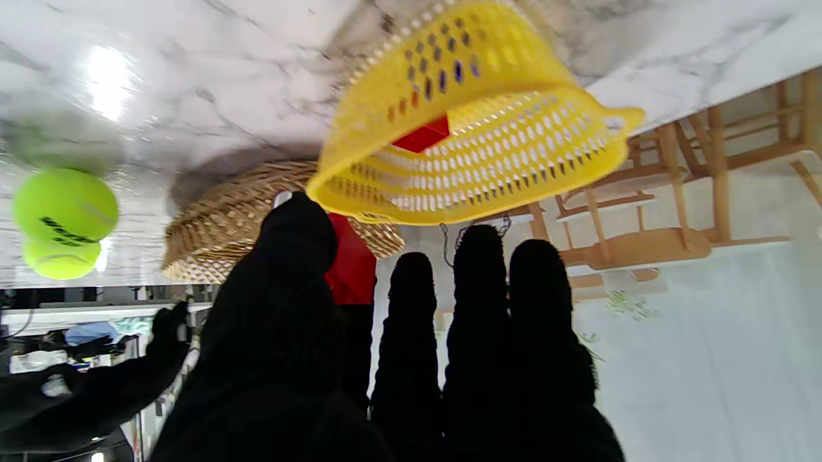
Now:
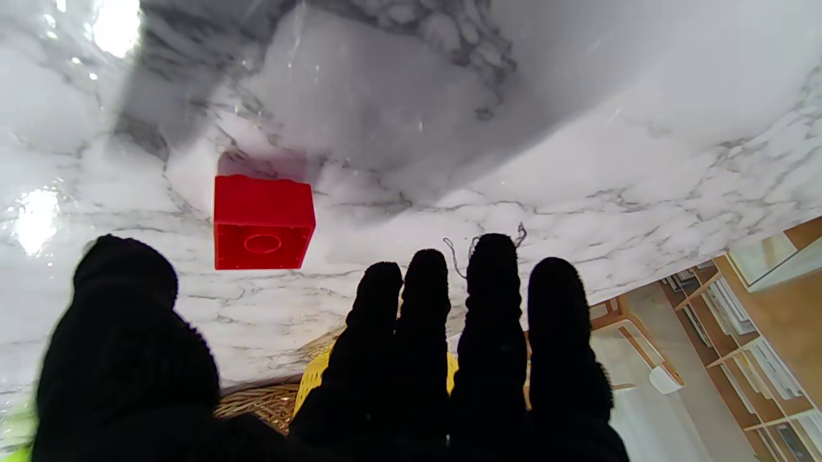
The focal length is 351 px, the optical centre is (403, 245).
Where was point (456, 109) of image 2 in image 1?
out of view
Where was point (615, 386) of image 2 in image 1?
[759, 238]
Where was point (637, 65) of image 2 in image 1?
out of view
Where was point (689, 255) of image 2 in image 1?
out of view
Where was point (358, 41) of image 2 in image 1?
out of view
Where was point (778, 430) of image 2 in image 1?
out of view
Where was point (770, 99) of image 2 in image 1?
out of view
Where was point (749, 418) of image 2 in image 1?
out of view
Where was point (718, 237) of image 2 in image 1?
out of view
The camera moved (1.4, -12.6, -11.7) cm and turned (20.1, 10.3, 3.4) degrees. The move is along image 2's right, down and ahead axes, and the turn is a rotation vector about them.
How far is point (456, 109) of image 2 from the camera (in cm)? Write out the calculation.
Same point in image 1: out of view, so can't triangulate
Estimated depth: about 12.2 cm
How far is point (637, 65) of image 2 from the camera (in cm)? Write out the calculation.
Same point in image 1: out of view, so can't triangulate
Estimated depth: about 12.4 cm
